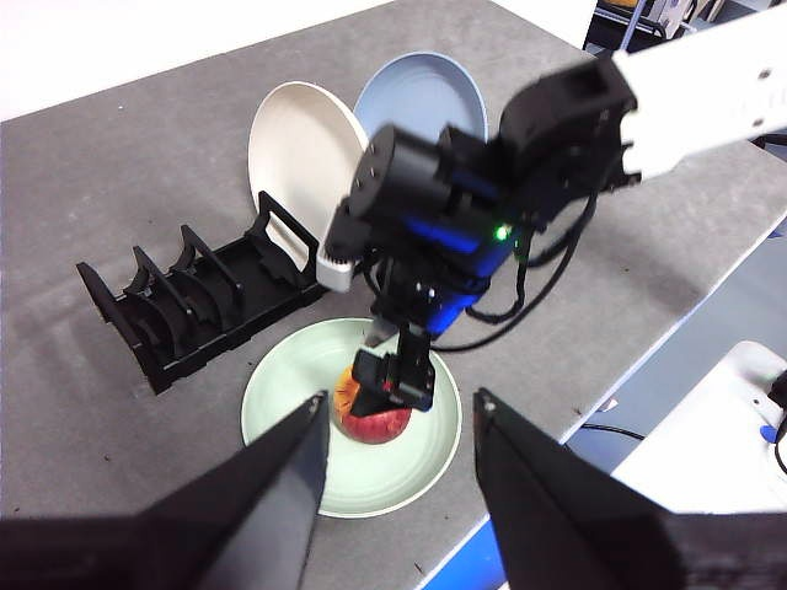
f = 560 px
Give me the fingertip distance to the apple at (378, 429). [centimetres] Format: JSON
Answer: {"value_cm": 35.1}
